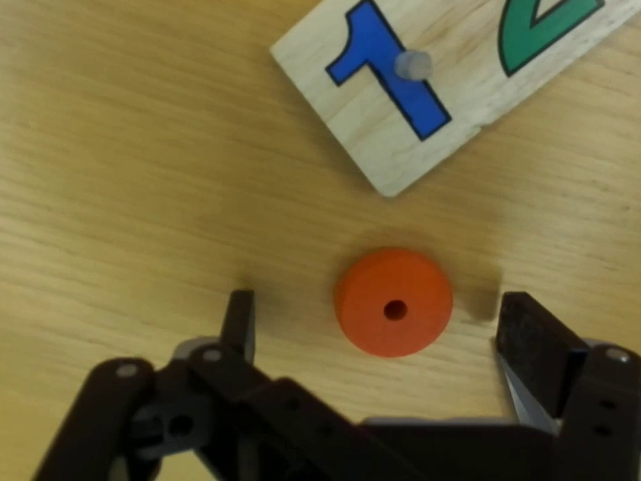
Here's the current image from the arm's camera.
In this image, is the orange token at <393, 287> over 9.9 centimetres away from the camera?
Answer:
Yes
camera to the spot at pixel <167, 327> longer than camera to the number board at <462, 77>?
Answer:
Yes
